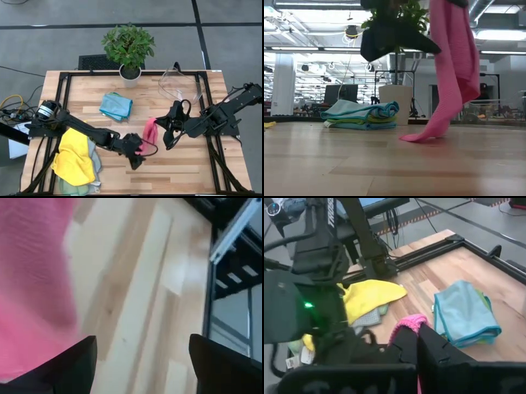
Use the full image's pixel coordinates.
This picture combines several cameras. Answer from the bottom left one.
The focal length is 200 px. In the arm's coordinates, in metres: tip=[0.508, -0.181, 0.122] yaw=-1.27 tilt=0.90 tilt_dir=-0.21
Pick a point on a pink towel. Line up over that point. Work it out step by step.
Pink towel: at (4, 288)
Going straight down, the gripper lands at: (72, 367)
Offset right in the image ≈ -0.076 m
Offset up in the image ≈ 0.066 m
Image right, in the arm's axes = (cos(yaw), sin(yaw)) = (cos(-1.27), sin(-1.27)) = (0.296, -0.955)
Image up, in the arm's axes = (-sin(yaw), cos(yaw)) = (0.955, 0.296)
Move = offset right × image right + offset up × image up = -0.076 × (0.296, -0.955) + 0.066 × (0.955, 0.296) = (0.041, 0.092) m
New position = tip + move = (0.508, -0.181) + (0.041, 0.092) = (0.549, -0.089) m
Distance to move = √(0.041² + 0.092²) = 0.101 m
Lined up before the move (within 0.02 m)? 0.101 ≥ 0.02, so no
